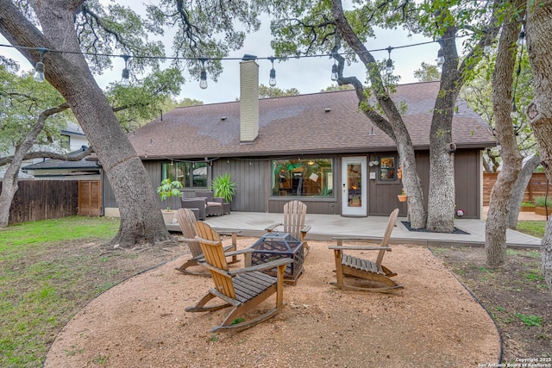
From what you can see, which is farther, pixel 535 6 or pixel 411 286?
pixel 411 286

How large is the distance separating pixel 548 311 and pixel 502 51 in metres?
3.07

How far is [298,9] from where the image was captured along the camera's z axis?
24.4ft

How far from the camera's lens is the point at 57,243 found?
5965 millimetres

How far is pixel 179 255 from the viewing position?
4.97 metres

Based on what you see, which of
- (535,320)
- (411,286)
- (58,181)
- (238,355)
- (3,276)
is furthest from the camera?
(58,181)

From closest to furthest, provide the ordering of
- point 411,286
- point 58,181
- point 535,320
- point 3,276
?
point 535,320 < point 411,286 < point 3,276 < point 58,181

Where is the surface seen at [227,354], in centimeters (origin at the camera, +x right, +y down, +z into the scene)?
(-37, 131, 206)

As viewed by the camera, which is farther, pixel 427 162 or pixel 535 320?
pixel 427 162

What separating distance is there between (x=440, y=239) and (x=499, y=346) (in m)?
3.58

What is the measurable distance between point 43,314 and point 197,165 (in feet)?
25.3

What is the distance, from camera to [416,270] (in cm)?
394

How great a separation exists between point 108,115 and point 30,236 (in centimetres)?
416

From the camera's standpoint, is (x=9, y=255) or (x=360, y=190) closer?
(x=9, y=255)

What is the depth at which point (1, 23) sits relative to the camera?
171 inches

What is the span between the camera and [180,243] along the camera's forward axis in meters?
5.68

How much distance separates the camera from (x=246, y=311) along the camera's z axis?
2420 millimetres

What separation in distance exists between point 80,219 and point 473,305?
11663 millimetres

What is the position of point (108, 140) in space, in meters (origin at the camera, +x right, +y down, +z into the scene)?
(-3.34, -0.88, 5.38)

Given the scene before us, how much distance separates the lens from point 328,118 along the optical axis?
404 inches

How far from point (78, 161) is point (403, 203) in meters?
13.9

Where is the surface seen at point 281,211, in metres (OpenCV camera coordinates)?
(0.19, 0.94, 9.18)

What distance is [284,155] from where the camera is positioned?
9.13 m
